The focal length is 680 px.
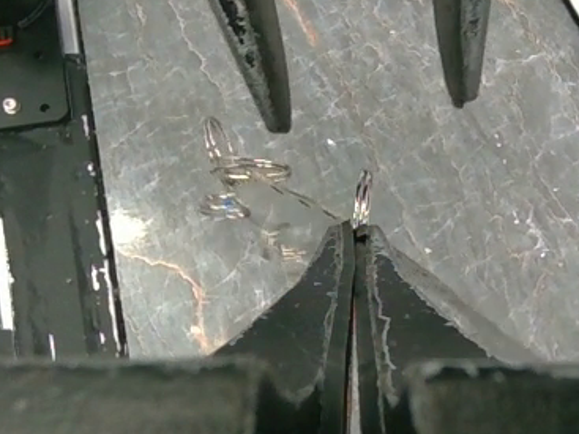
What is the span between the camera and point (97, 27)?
498 millimetres

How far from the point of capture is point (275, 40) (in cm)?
12.9

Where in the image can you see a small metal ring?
(360, 198)

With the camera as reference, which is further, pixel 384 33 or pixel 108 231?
pixel 384 33

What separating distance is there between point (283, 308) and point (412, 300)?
19 millimetres

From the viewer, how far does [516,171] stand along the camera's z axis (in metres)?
0.509

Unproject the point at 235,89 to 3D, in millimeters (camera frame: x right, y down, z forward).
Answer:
(-38, -94, 499)

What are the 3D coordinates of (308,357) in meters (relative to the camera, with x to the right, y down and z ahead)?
(0.002, 0.016, 0.079)

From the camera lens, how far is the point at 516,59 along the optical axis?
0.529 meters

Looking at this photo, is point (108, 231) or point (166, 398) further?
point (108, 231)

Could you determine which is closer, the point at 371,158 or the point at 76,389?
the point at 76,389

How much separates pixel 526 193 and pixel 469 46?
406 mm

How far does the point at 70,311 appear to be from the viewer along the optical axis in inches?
17.85

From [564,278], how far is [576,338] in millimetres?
44

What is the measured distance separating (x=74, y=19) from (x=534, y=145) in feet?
1.166

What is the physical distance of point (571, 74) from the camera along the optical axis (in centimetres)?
53.2

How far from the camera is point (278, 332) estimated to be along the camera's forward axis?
0.089 metres

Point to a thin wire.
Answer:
(235, 171)

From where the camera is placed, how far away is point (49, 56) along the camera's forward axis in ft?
1.566
